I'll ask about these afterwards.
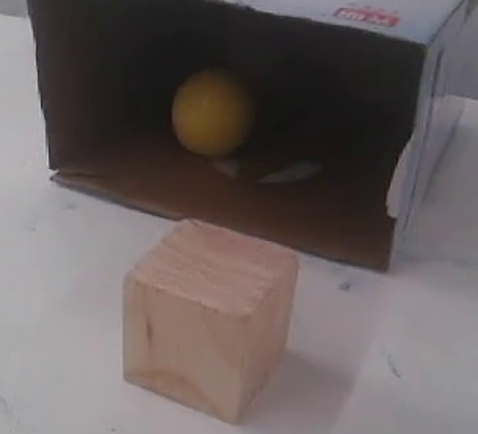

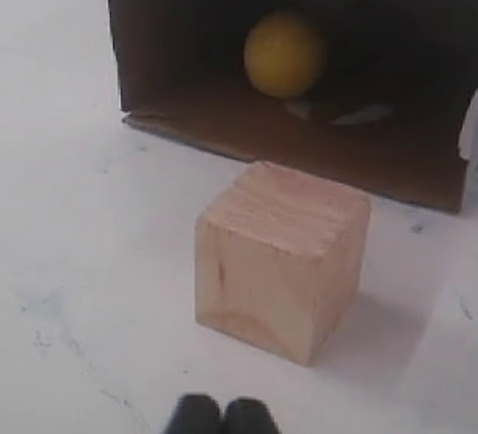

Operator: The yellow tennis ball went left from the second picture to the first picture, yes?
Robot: Yes
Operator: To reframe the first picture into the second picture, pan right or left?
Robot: Left
